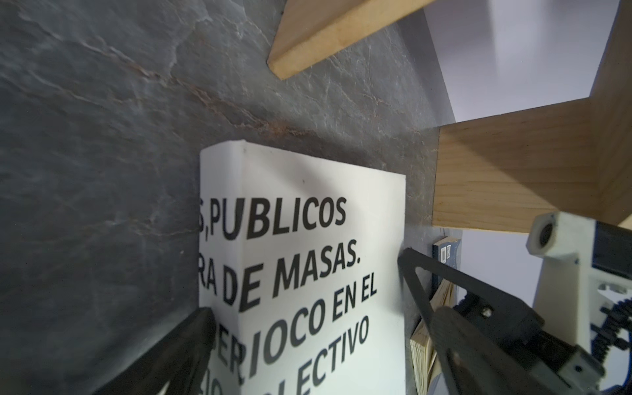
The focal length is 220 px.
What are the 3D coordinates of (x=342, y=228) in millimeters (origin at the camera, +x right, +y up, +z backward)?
(13, -18, -131)

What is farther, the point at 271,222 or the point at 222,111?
the point at 222,111

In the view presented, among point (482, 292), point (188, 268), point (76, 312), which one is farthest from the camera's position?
point (482, 292)

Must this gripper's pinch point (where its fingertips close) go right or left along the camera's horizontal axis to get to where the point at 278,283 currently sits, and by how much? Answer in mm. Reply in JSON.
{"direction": "left", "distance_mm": 17}

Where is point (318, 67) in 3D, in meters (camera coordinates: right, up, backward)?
(-0.002, 0.095, -0.177)

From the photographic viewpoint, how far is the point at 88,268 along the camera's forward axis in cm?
8.2

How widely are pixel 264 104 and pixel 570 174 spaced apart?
16.81 inches

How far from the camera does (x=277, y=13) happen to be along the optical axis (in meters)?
0.15

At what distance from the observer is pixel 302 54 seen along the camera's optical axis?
12.5cm

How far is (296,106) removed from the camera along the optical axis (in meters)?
0.16

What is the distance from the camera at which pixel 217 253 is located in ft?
0.30

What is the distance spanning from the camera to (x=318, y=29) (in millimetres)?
113

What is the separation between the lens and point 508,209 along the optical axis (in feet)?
1.14

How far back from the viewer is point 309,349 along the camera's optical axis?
0.11m

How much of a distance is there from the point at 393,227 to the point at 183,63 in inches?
6.66

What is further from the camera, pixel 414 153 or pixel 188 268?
pixel 414 153

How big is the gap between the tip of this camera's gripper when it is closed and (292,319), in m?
0.01

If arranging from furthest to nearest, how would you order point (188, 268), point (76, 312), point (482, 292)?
1. point (482, 292)
2. point (188, 268)
3. point (76, 312)

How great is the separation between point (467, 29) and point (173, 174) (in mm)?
541

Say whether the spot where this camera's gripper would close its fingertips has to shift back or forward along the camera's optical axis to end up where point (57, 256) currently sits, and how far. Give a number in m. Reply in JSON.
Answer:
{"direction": "back", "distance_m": 0.018}

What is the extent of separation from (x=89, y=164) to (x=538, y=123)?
0.52 m

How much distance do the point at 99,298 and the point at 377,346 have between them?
0.533ft

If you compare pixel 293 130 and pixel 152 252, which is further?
pixel 293 130

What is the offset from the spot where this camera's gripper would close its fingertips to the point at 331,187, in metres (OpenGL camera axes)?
(0.007, 0.055, -0.029)

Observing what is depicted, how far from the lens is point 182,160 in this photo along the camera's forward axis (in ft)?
0.35

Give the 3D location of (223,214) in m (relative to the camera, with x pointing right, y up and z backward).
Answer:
(-0.039, -0.007, -0.089)

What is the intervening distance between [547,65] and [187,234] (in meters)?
0.69
